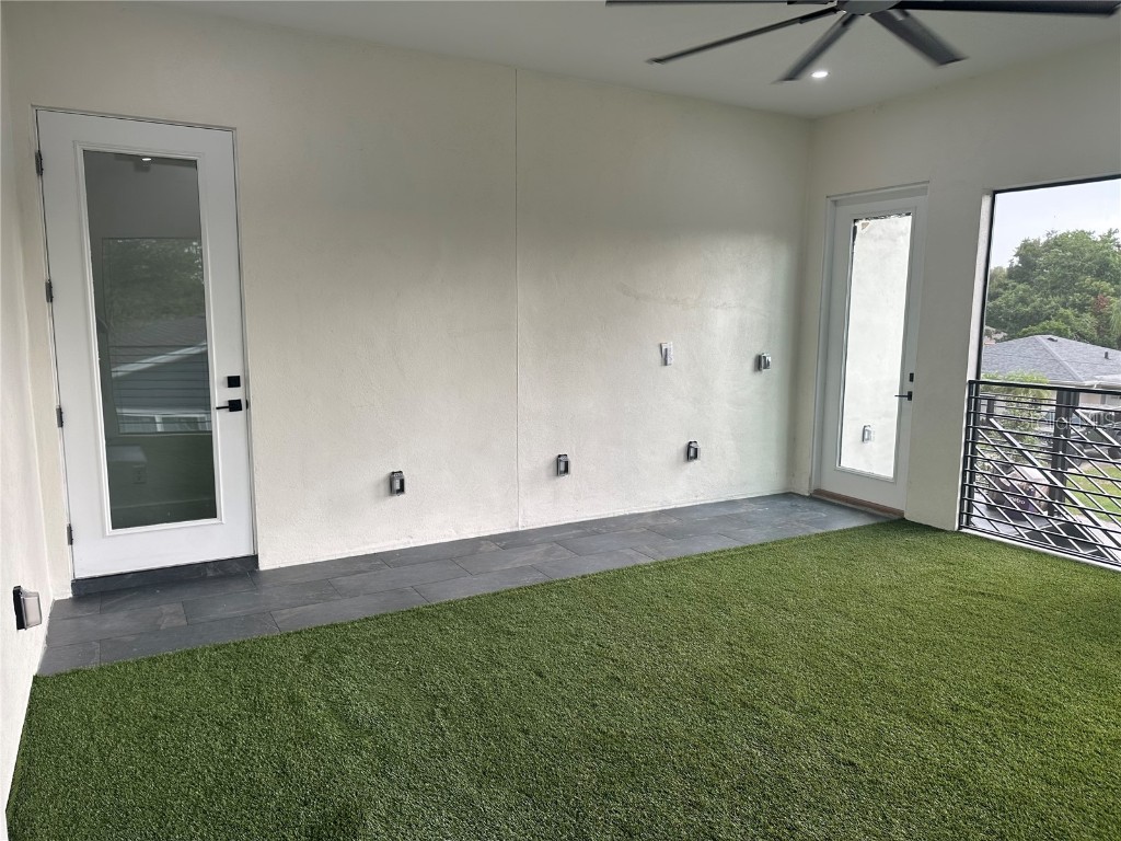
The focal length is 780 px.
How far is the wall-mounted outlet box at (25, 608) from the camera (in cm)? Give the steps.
Edge pixels: (21, 586), (26, 630)
True size ≈ 16.5 cm
Size in the image = √((26 - 21)² + (630 - 586)²) = 44 px
Distance = focal length · true size / size in the image = 780 · 16.5 / 44 = 292.5 cm
